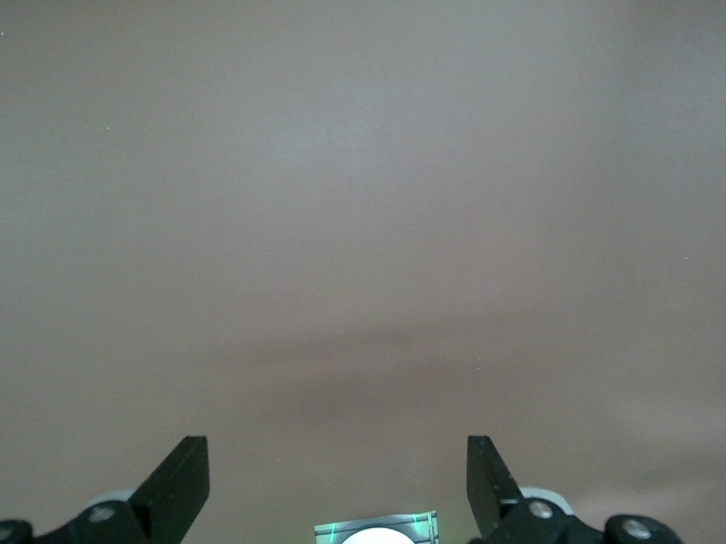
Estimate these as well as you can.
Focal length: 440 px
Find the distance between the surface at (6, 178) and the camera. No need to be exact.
Judging by eye, the surface at (6, 178) is 599 mm from the camera.

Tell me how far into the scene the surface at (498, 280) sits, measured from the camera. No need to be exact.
The distance between the lens and the surface at (498, 280) is 644 mm.

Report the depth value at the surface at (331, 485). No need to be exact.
The estimated depth of the surface at (331, 485) from the camera is 682 mm.

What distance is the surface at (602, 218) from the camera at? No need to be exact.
The surface at (602, 218) lies at roughly 637 mm from the camera.

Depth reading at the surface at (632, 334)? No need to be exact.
From where the picture was taken, the surface at (632, 334) is about 664 mm away.

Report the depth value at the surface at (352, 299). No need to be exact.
From where the picture was taken, the surface at (352, 299) is about 641 mm away.

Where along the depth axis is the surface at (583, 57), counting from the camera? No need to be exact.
From the viewpoint of this photo, the surface at (583, 57) is 603 mm away.

